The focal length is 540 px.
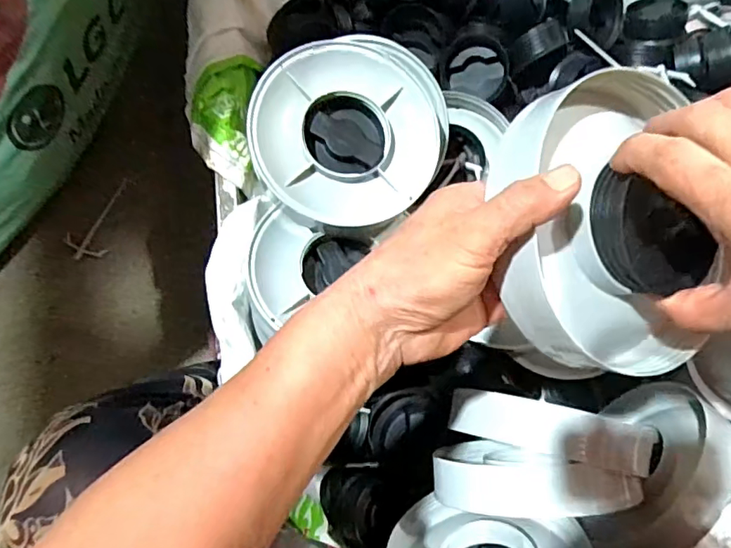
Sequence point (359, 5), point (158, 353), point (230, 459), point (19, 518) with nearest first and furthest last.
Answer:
point (230, 459), point (19, 518), point (359, 5), point (158, 353)

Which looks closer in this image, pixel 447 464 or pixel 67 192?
pixel 447 464

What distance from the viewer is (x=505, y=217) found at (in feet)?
0.76

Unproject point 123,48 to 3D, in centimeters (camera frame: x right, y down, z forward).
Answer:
(-36.3, -33.8, 82.1)

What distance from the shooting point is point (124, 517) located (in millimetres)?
210

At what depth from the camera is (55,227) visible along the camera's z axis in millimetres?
761

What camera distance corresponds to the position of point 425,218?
0.25 metres

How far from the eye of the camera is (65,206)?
2.538ft

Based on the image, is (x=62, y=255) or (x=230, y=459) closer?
(x=230, y=459)

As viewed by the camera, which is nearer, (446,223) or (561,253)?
(446,223)

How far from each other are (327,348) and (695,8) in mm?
693

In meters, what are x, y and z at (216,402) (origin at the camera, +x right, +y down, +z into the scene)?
(-0.066, 0.057, 0.240)

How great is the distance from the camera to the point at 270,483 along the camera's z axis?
230 mm

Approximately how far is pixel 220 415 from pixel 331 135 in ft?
0.92

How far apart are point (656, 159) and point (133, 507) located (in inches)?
10.04

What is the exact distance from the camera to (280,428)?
229 mm

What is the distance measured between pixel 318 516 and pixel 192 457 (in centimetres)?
31.8

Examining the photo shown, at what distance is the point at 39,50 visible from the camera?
1.873 feet

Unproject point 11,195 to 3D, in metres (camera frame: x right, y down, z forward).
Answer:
(-0.456, -0.101, 0.709)

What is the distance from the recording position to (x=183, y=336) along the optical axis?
0.76m

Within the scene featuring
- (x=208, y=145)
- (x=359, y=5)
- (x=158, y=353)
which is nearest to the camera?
(x=208, y=145)

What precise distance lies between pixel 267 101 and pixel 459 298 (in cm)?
27.1

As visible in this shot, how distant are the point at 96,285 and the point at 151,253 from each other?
0.330 feet
